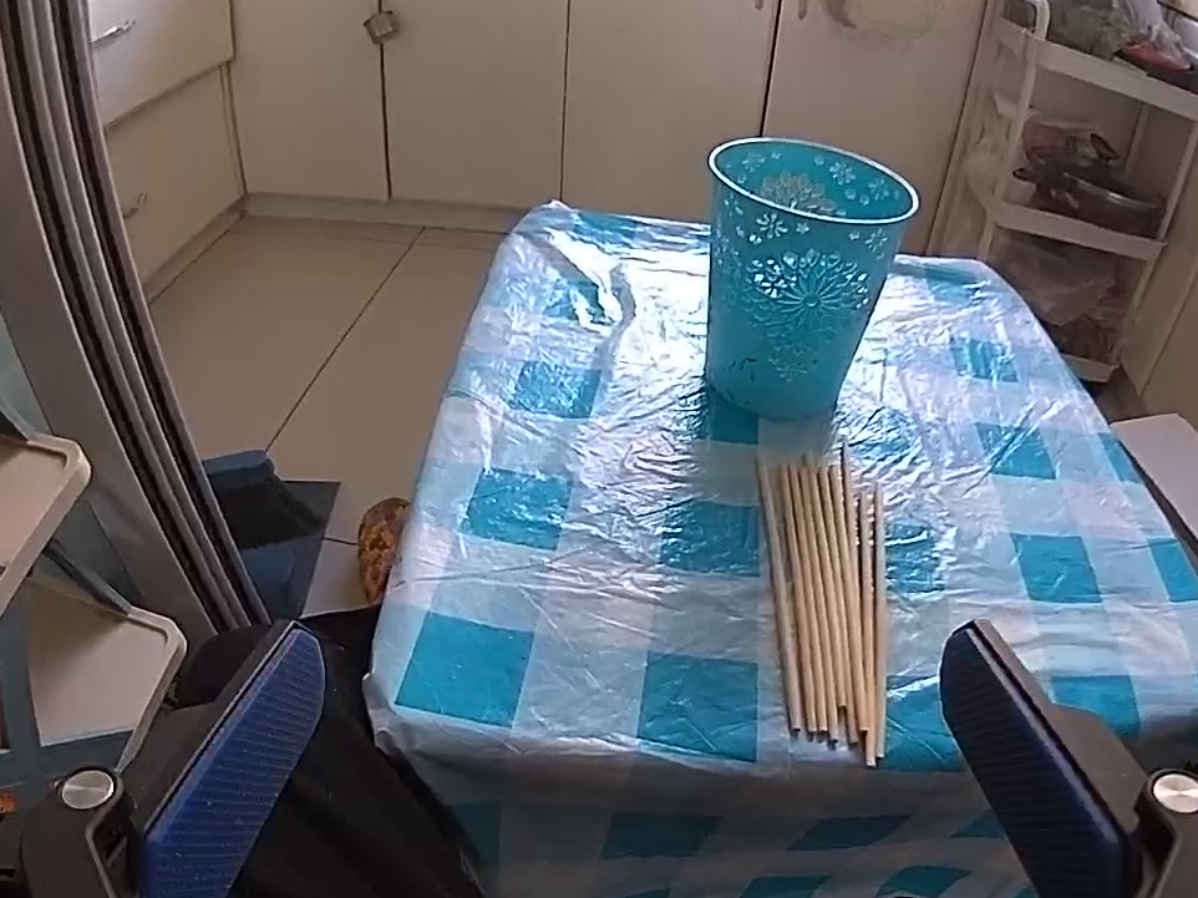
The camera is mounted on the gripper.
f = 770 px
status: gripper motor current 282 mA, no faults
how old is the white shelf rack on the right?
Can't tell from the photo.
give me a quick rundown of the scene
A table with a checked plastic cover stands in a room with pale cabinets and a tiled floor. On it are an upright turquoise container and a bunch of thin wooden sticks lying in front of it. Two blue gripper jaws show at the bottom edge, and a white shelf rack is in the back right.
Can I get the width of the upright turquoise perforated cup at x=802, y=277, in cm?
~11.2 centimeters.
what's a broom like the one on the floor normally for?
Sweeping floors.
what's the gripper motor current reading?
The gripper motor current is 282 mA.
